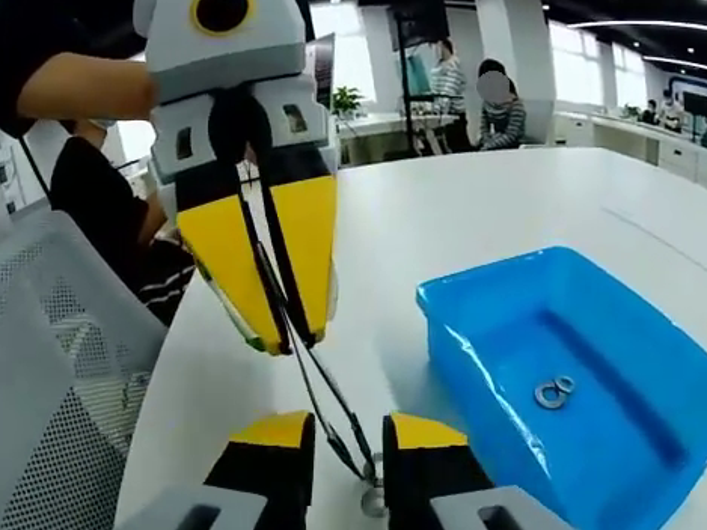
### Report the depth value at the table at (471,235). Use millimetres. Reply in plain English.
Maybe 338 mm.

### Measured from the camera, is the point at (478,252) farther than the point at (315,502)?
yes

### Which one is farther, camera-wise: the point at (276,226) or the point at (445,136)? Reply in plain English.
That's the point at (445,136).

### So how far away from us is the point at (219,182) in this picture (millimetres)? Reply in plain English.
The camera is 93 mm from the point at (219,182).

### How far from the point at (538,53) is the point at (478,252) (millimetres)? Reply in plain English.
I'd say 4537 mm.

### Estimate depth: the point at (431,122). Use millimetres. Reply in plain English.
Its depth is about 2112 mm.

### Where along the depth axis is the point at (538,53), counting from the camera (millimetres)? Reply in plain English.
2993 mm.

